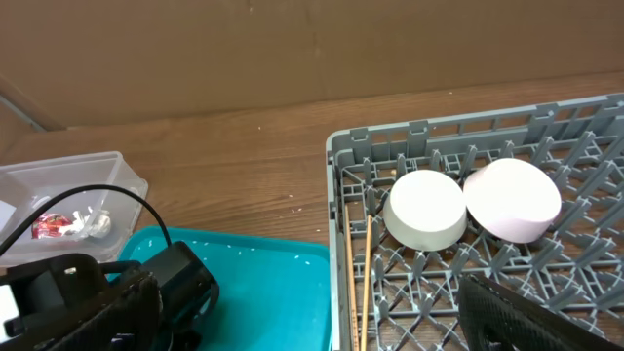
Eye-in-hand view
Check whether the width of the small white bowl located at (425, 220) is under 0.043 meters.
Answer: no
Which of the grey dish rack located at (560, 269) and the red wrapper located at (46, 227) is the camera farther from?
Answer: the red wrapper
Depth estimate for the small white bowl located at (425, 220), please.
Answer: 41.6 centimeters
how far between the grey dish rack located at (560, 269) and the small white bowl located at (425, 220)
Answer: 19.8 centimeters
